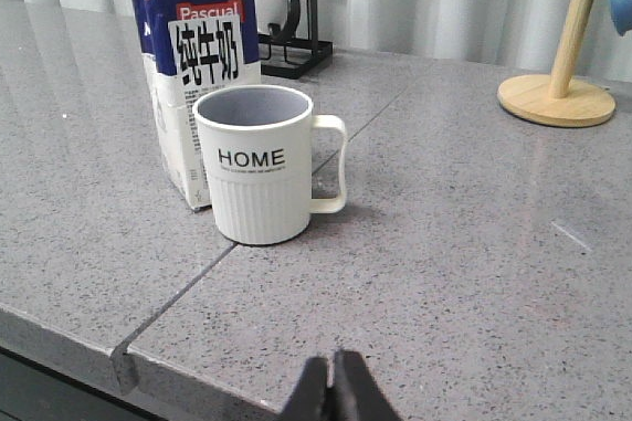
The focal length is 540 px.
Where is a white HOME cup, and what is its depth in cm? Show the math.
Pixel: (261, 200)
Endpoints: (262, 85), (293, 236)
Size in pixels = √((293 - 262)² + (236 - 85)²) = 154 px
Physical size ≈ 11.4 cm
Distance = focal length × physical size / size in pixels = 540 × 11.4 / 154 = 40.0 cm
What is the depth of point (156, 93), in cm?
41.8
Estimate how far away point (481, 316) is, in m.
0.344
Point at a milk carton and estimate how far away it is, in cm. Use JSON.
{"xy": [197, 39], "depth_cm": 38.4}
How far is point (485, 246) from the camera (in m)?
0.404
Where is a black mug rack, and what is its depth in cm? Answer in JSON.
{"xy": [303, 53], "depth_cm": 75.4}
